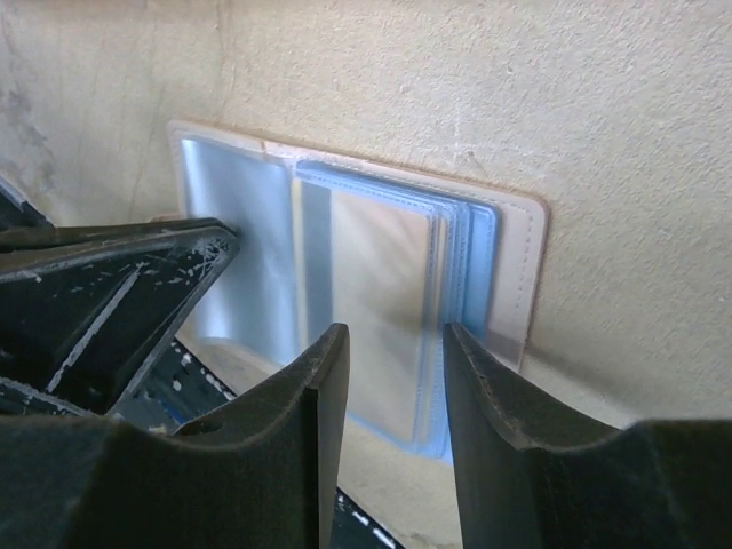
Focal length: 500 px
Camera distance of point (357, 140), in cm?
15 cm
In this image, which is closer: point (31, 28) or point (261, 391)?
point (261, 391)
Which is the far one, point (174, 382) or point (469, 390)?
point (174, 382)
Find the distance between point (244, 246) and the camera. I need it in cm.
21 cm
Under 30 cm from the camera, point (516, 348)? (yes/no)
yes
